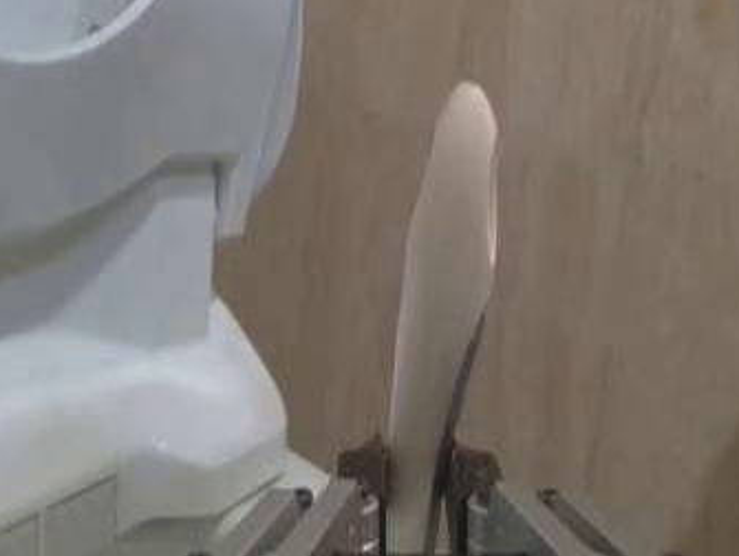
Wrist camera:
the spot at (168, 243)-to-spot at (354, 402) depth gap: 39.8 cm
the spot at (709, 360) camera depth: 63.5 cm
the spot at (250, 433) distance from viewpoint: 43.8 cm
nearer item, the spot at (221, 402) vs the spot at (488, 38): the spot at (221, 402)
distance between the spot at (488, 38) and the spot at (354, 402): 34.0 cm
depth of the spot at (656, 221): 64.5 cm
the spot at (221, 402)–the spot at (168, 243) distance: 7.8 cm
